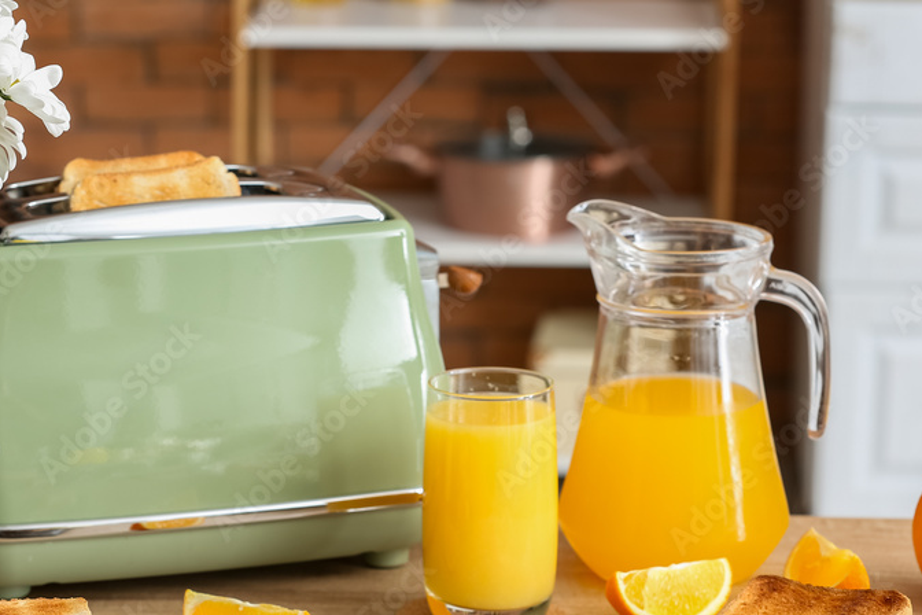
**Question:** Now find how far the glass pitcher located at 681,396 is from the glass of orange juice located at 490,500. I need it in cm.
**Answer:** They're about 13.6 cm apart.

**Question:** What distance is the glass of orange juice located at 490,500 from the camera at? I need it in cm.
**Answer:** Maybe 120.9 cm.

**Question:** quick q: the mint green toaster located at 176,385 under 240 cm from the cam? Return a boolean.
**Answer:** true

